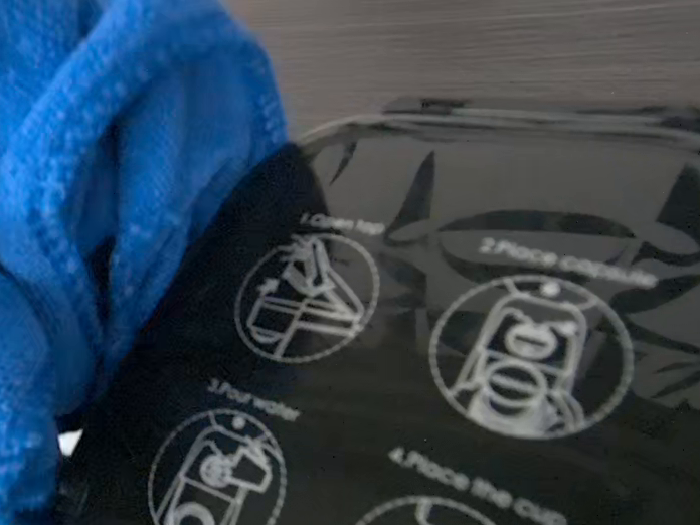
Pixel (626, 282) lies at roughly 0.11 meters from the camera.
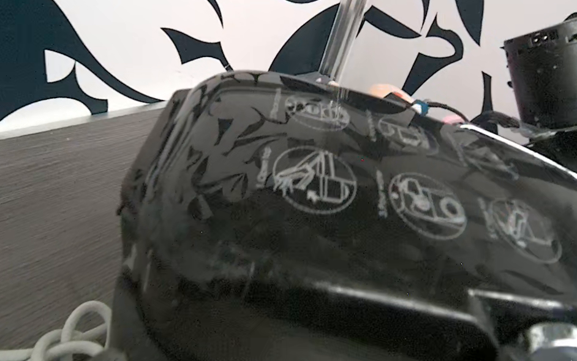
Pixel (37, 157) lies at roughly 0.42 meters from the camera.
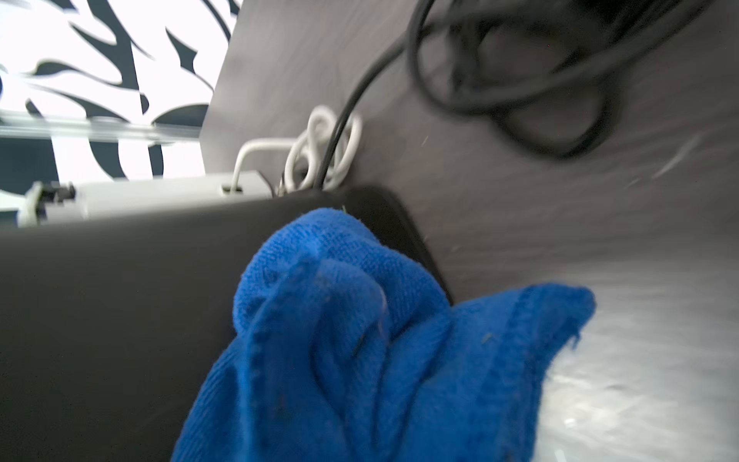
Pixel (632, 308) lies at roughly 0.10 meters from the camera.
